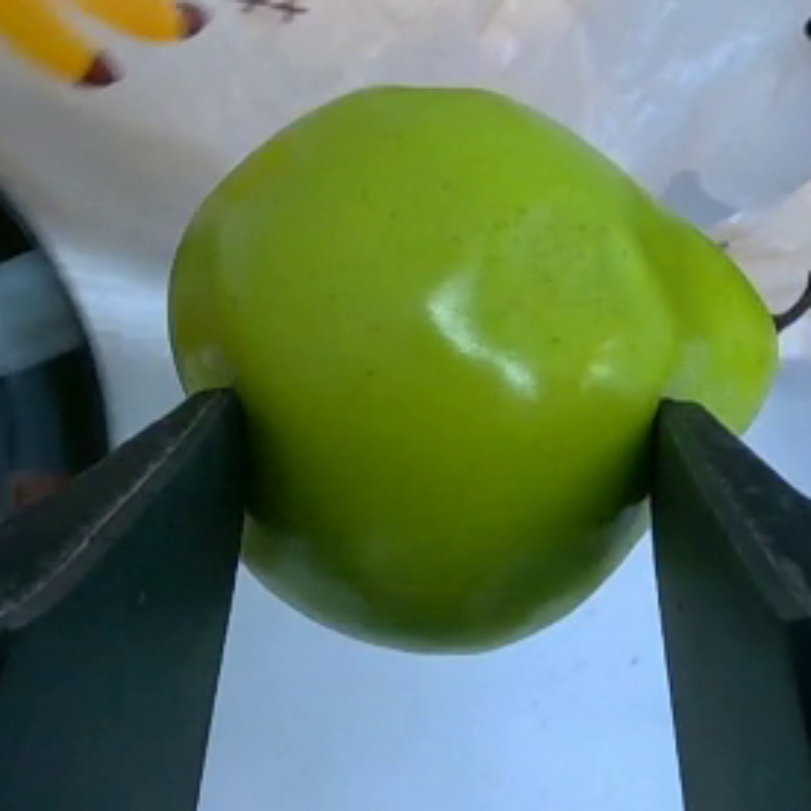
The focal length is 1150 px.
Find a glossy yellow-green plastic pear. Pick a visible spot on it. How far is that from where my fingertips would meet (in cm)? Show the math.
Where the fingertips would meet: at (449, 419), depth ≈ 14.9 cm
Glossy yellow-green plastic pear: at (451, 362), depth ≈ 13.2 cm
Forward = object depth - fingertip depth = 13.2 - 14.9 = -1.7 cm
Right of the fingertips ≈ 0.1 cm
Down from the fingertips ≈ -0.8 cm
Straight-line distance = √(forward² + right² + down²) = √((-1.7)² + 0.1² + (-0.8)²) = 1.9 cm
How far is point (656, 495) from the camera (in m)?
0.14
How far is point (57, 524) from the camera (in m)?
0.10
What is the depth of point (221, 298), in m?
0.14
